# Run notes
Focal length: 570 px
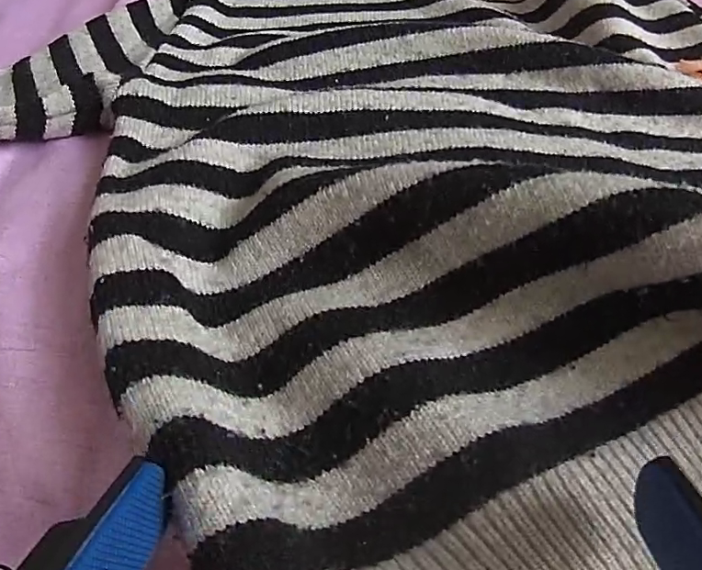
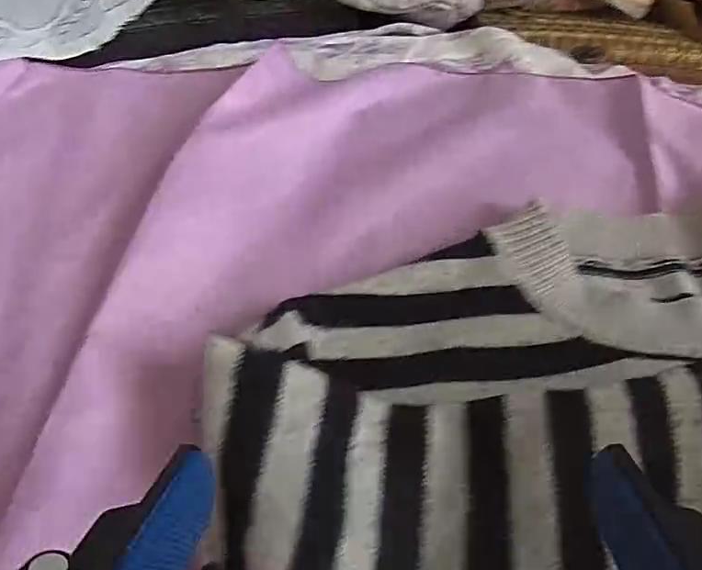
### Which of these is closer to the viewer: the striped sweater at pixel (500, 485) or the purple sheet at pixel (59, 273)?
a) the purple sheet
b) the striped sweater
b) the striped sweater

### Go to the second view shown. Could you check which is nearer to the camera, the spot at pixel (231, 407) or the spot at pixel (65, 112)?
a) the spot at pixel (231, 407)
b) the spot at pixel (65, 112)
a) the spot at pixel (231, 407)

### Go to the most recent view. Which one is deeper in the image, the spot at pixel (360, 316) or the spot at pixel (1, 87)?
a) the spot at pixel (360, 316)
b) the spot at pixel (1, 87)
b) the spot at pixel (1, 87)

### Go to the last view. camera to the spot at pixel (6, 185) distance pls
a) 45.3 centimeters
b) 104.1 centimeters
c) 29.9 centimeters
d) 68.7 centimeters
c) 29.9 centimeters

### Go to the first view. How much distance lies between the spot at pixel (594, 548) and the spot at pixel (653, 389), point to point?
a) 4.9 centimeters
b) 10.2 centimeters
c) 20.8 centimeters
a) 4.9 centimeters

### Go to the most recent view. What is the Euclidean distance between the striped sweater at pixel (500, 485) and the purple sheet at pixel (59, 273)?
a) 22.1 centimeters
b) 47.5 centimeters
a) 22.1 centimeters

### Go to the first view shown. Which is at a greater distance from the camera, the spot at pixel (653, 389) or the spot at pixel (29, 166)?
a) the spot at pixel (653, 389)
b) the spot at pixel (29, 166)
b) the spot at pixel (29, 166)

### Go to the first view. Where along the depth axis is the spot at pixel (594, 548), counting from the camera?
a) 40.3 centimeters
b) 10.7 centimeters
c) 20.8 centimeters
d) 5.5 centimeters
b) 10.7 centimeters

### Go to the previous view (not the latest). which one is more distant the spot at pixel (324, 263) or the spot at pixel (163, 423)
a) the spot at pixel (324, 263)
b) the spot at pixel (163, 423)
a) the spot at pixel (324, 263)

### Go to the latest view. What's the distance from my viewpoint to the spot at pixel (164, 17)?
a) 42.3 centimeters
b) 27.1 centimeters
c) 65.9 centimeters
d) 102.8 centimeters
a) 42.3 centimeters

